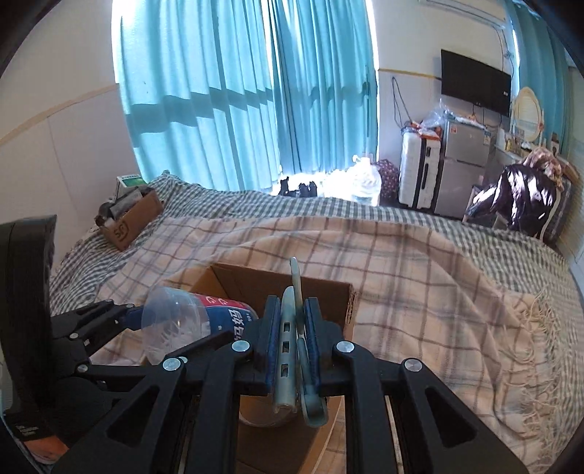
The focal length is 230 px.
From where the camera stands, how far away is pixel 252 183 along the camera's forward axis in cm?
175.2

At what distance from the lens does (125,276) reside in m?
0.42

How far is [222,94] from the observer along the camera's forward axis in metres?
1.17

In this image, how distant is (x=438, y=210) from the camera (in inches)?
61.97

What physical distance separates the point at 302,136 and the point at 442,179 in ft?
4.56

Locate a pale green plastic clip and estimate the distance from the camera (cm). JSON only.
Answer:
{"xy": [289, 357], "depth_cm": 8.2}

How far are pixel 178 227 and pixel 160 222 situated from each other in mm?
124

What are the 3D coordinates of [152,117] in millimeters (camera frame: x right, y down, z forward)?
(-654, -600, 782)

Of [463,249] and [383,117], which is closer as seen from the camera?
[463,249]

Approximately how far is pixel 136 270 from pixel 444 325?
0.60 meters

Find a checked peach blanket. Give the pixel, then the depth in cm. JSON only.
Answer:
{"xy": [420, 291], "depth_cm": 29.6}

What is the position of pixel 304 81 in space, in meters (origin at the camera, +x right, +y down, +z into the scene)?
(0.121, -1.547, 1.722)

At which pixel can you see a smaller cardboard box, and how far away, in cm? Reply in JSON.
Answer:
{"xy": [127, 223], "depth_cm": 53.4}

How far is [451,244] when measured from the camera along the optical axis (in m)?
0.31

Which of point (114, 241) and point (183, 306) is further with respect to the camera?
point (114, 241)

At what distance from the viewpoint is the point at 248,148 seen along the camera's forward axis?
1592mm

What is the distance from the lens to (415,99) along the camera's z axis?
4.626ft

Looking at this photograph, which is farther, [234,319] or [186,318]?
[234,319]

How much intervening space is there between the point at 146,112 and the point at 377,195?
1534mm

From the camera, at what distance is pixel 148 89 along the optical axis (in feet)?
2.27
